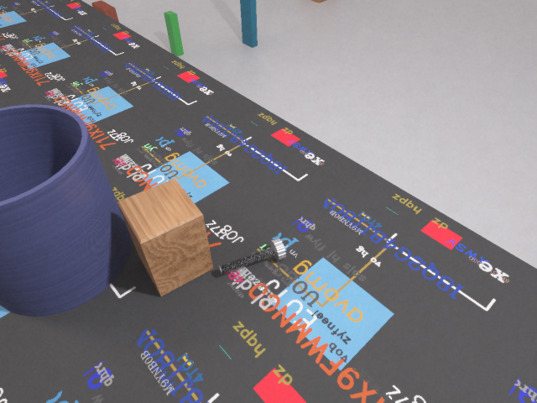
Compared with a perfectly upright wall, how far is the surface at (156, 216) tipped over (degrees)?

90

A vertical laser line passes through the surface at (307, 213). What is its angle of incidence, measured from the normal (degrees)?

0

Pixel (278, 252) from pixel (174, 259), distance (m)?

0.068

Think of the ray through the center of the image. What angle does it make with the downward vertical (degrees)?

45

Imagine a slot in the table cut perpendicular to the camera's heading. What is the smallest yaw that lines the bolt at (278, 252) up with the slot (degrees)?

23

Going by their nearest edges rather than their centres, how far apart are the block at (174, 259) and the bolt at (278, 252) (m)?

0.005

